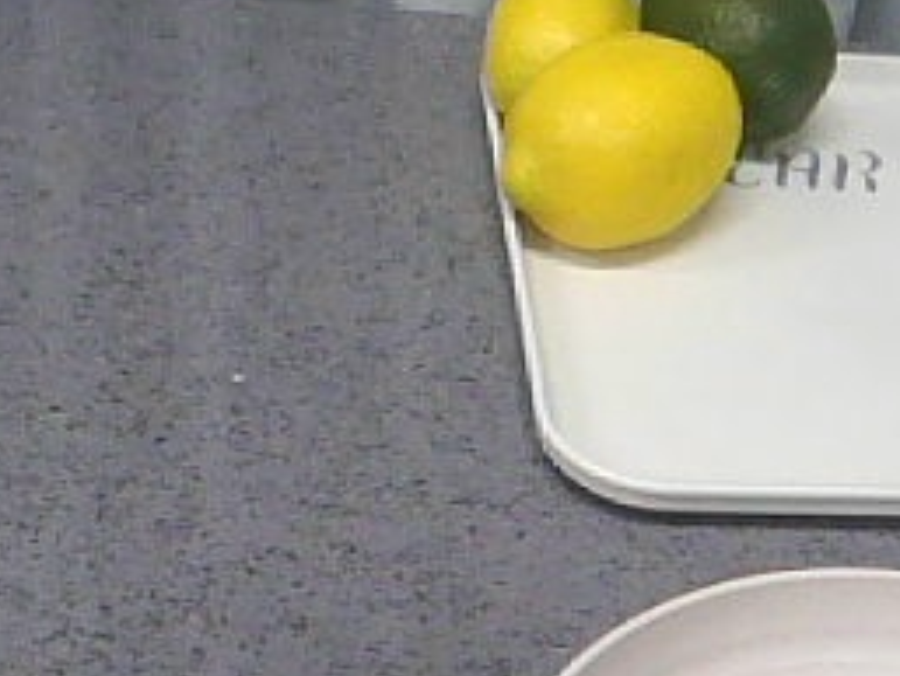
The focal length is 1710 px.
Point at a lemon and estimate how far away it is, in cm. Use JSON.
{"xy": [621, 138], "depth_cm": 51.9}
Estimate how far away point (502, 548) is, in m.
0.444
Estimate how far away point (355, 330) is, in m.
0.511
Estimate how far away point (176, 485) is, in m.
0.450
